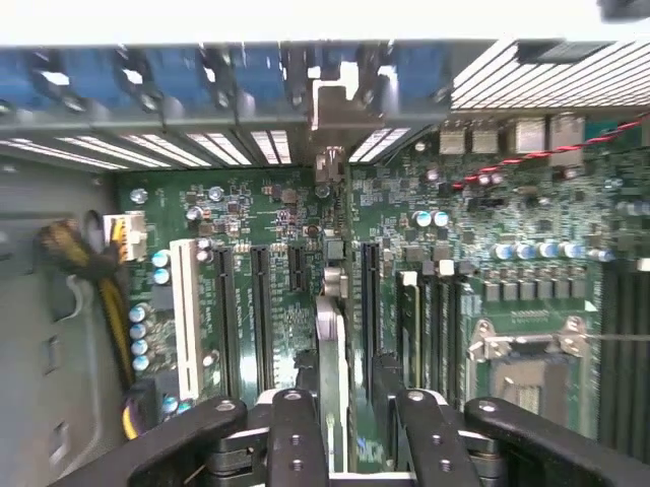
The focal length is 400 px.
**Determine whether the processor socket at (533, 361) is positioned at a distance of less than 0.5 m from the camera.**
yes

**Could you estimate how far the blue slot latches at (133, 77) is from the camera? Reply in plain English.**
Roughly 0.106 m.

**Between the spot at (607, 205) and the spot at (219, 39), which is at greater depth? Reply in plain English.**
That would be the spot at (607, 205).

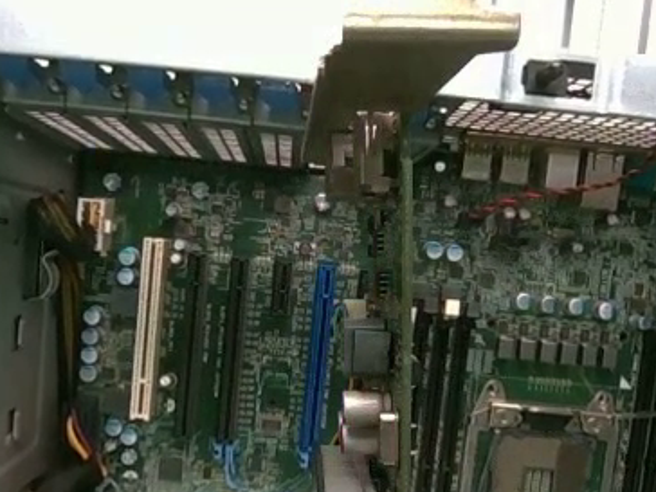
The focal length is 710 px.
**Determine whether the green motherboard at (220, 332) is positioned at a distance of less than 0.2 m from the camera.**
no

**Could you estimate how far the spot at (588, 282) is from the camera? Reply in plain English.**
Roughly 0.351 m.

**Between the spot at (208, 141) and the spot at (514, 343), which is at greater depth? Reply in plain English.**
That would be the spot at (514, 343).

